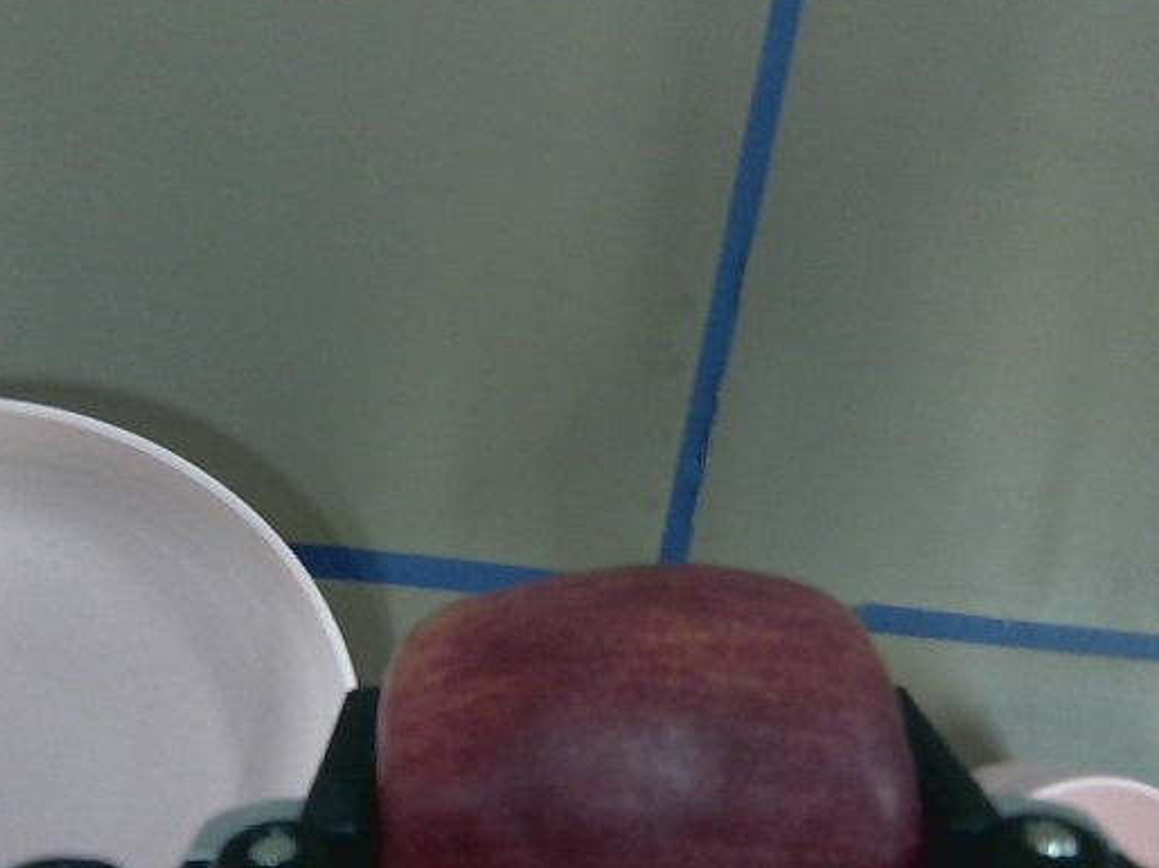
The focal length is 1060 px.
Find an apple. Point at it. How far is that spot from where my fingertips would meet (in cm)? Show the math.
Where the fingertips would meet: pixel (626, 743), depth ≈ 15.9 cm
Apple: pixel (650, 812), depth ≈ 11.5 cm
Forward = object depth − fingertip depth = 11.5 − 15.9 = -4.4 cm
Right of the fingertips ≈ -0.1 cm
Down from the fingertips ≈ -0.3 cm
Total distance = √(forward² + right² + down²) = √((-4.4)² + (-0.1)² + (-0.3)²) = 4.4 cm
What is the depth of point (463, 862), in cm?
11.5
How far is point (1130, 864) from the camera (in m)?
0.106
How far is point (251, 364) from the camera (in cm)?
28.9
